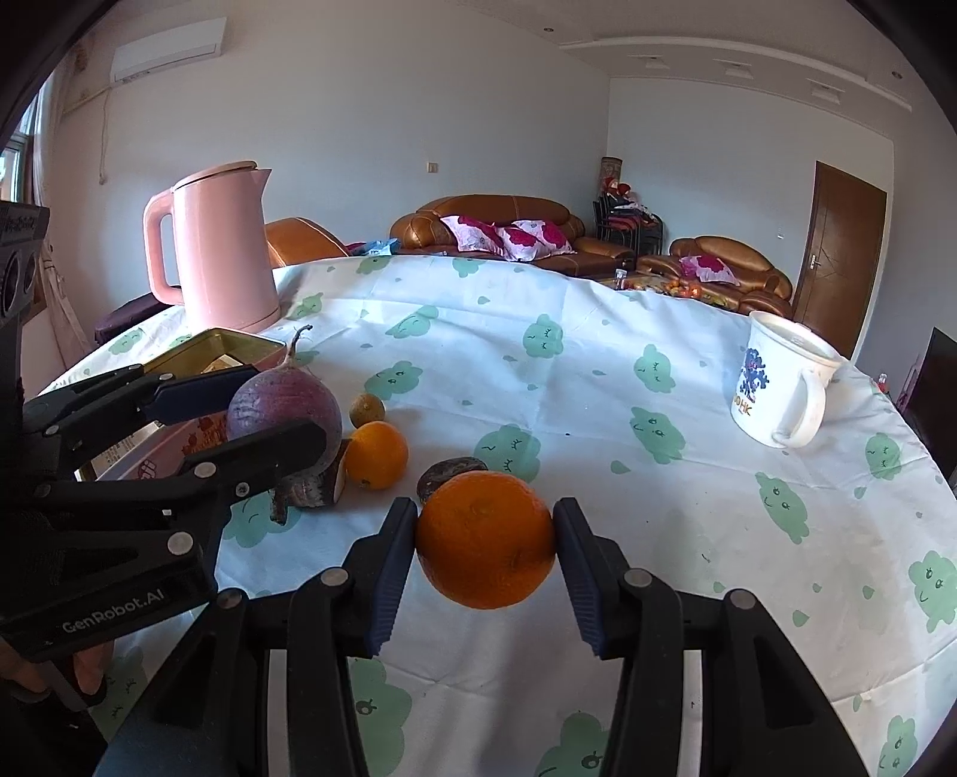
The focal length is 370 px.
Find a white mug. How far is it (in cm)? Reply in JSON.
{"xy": [789, 368], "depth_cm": 21.2}
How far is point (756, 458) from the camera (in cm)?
23.7
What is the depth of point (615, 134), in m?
3.40
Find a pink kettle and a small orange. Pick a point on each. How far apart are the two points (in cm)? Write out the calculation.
Pink kettle: at (227, 281), depth ~ 35.3 cm
Small orange: at (486, 532), depth ~ 10.2 cm
Offset across the image ~ 37.2 cm
Depth offset = 35.3 - 10.2 = 25.1 cm
Distance = sqrt(offset across the image**2 + depth offset**2) = sqrt(37.2**2 + 25.1**2) = 44.9 cm
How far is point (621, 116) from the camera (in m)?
3.20
